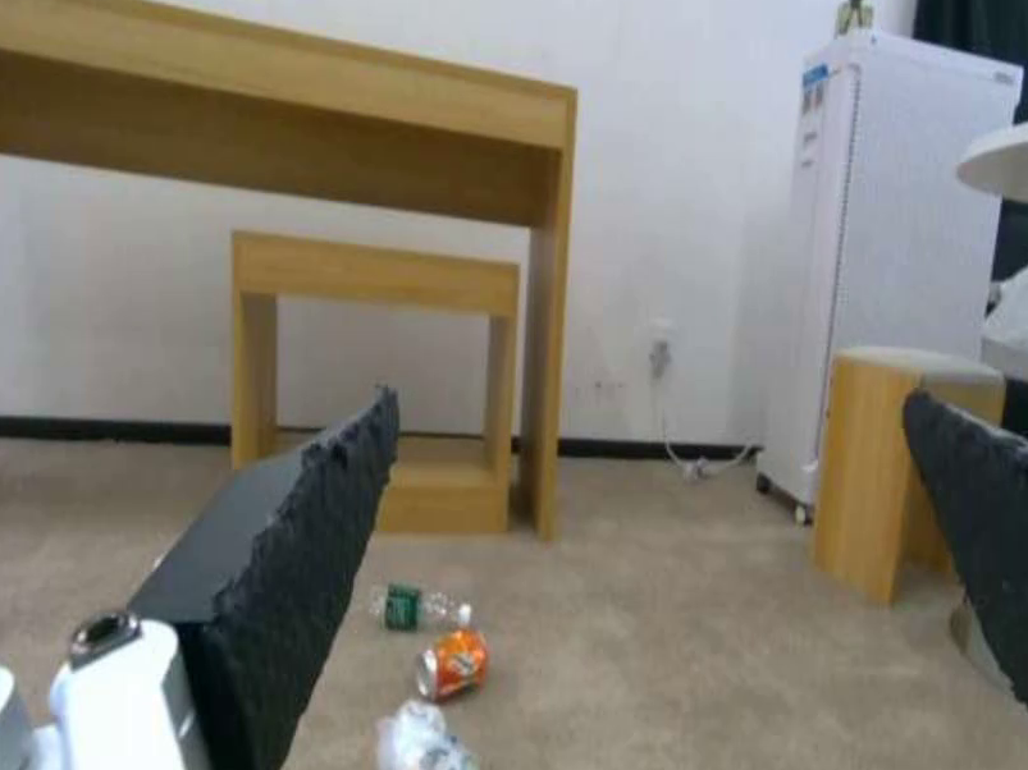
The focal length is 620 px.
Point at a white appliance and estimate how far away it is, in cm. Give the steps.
Position in the image: (886, 252)
Edges: (788, 259), (988, 289)
Size in the image = √((988 − 788)² + (289 − 259)²) = 202 px
True size ≈ 58.0 cm
Depth = focal length × true size ÷ size in the image = 620 × 58.0 ÷ 202 = 178.0 cm
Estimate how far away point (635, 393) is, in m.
2.180
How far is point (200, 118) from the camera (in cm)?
141.1
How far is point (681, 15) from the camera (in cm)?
207.4
